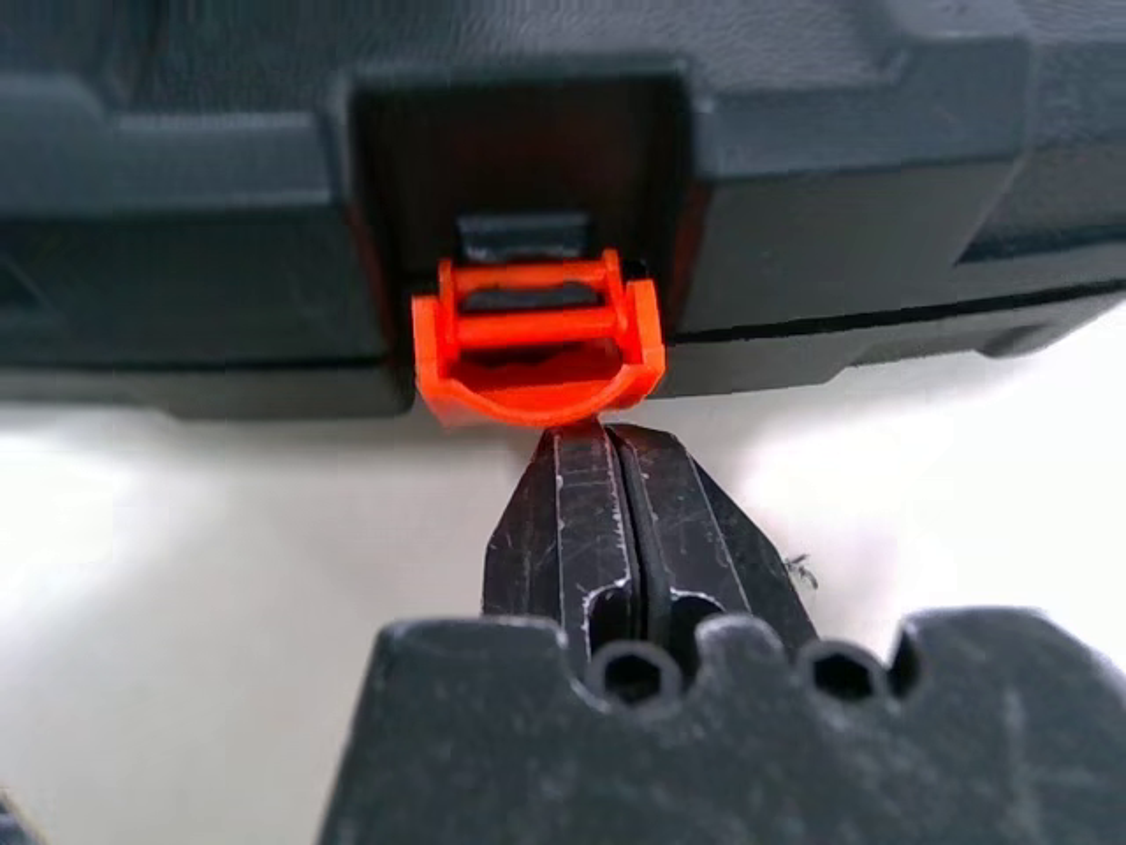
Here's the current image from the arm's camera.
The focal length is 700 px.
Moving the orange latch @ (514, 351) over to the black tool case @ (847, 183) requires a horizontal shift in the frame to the right.
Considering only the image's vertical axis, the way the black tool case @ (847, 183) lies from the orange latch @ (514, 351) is up.
